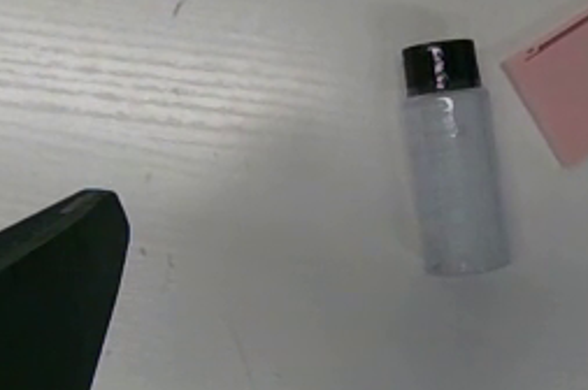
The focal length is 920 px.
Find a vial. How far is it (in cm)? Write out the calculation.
Location: (454, 165)
Opposite edges: (435, 41), (470, 273)
Apparent span = √((470 − 435)² + (273 − 41)²) = 235 px
Actual span ≈ 8.9 cm
Depth = focal length × actual span ÷ apparent span = 920 × 8.9 ÷ 235 = 34.8 cm
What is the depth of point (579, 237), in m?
0.38
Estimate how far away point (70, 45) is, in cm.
35.8
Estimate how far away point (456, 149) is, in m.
0.35
